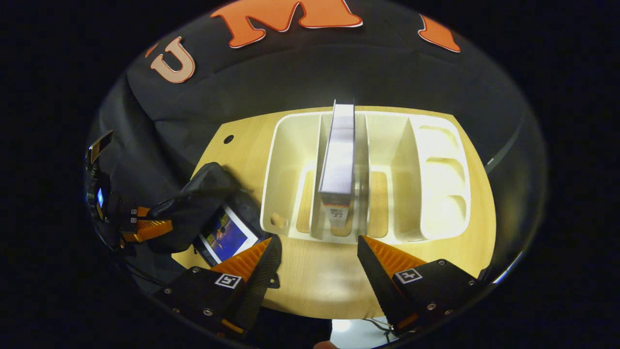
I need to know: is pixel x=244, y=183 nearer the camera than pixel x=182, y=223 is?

no

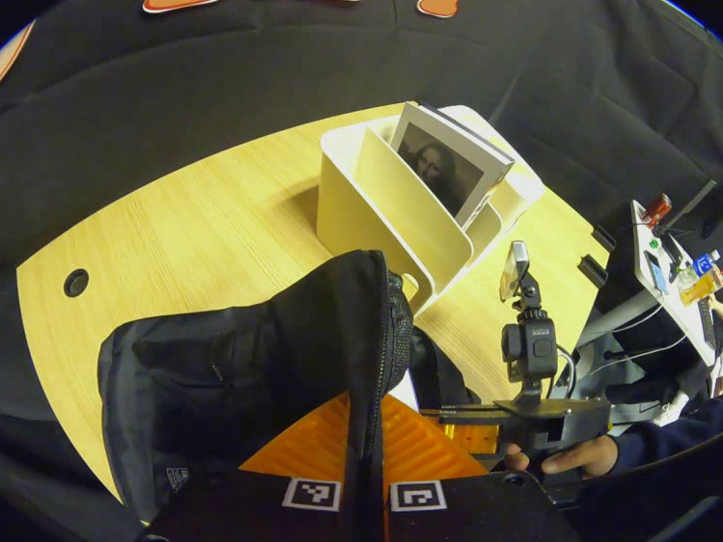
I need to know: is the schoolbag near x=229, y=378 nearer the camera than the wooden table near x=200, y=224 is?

yes

